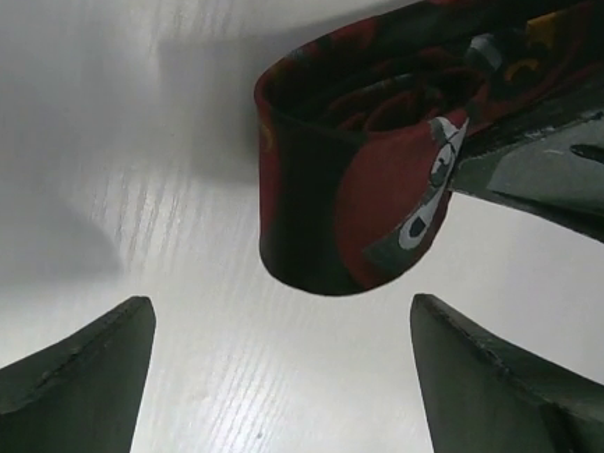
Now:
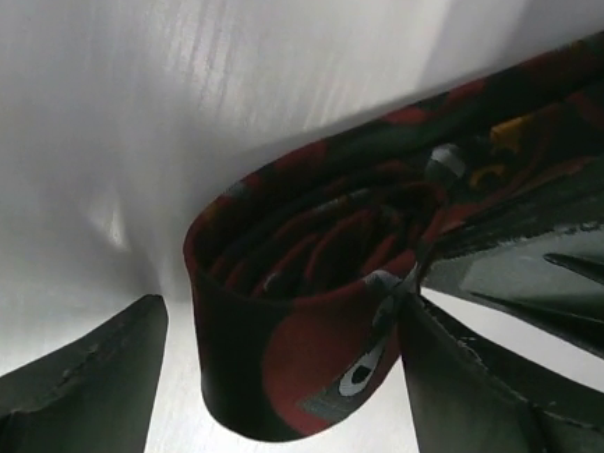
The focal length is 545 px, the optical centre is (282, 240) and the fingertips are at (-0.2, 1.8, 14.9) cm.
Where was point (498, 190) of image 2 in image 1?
[530, 89]
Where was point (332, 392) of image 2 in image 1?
[392, 242]
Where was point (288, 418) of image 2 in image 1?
[350, 268]
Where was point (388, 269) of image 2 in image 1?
[447, 118]
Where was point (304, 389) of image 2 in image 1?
[367, 236]
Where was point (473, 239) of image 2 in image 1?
[500, 135]
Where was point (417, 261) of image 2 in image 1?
[468, 118]
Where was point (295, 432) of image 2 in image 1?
[355, 285]
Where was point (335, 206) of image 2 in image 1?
[381, 87]
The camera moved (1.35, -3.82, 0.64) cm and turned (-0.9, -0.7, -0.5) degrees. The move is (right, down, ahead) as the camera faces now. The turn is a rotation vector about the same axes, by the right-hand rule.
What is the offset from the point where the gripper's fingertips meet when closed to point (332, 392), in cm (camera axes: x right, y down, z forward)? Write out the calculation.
Match in image 1: (392, 242)
Lens distortion: small
Without the rotation = (392, 242) rotated by (0.9, 0.7, 0.5) degrees = (399, 234)
Parallax in y = 234 - 392 = -158 px
Pixels from centre = 234 - 240 = -6 px
Depth = (focal length · move down - pixels from centre · move ahead) / parallax = (545 · (-3.82) - (-6) · 0.64) / (-158) = (-2081.9 - (-3.84)) / (-158) = -2078.06 / (-158) = 13.2 cm
Right of the camera = (x - centre x) · depth / focal length = (332 - 282) · 13.2 / 545 = 1.2 cm
Down from the camera = (y - centre y) · depth / focal length = (392 - 240) · 13.2 / 545 = 3.7 cm
From the fingertips = (right, down, depth) - fingertips = (1.2, 3.7, 13.2) - (-0.2, 1.8, 14.9) = (1.4, 1.9, -1.7) cm
Is that point where the fingertips would close? maybe
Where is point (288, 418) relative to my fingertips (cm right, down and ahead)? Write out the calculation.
Match in image 1: (350, 268)
Lens distortion: small
Without the rotation = (350, 268) rotated by (0.9, 0.7, 0.5) degrees = (357, 260)
Parallax in y = 260 - 418 = -158 px
Pixels from centre = 260 - 240 = 20 px
Depth = (focal length · move down - pixels from centre · move ahead) / parallax = (545 · (-3.82) - 20 · 0.64) / (-158) = (-2081.9 - 12.8) / (-158) = -2094.7 / (-158) = 13.3 cm
Right of the camera = (x - centre x) · depth / focal length = (288 - 282) · 13.3 / 545 = 0.1 cm
Down from the camera = (y - centre y) · depth / focal length = (418 - 240) · 13.3 / 545 = 4.3 cm
From the fingertips = (right, down, depth) - fingertips = (0.1, 4.3, 13.3) - (-0.2, 1.8, 14.9) = (0.3, 2.5, -1.6) cm
Is that point where the fingertips would close? maybe
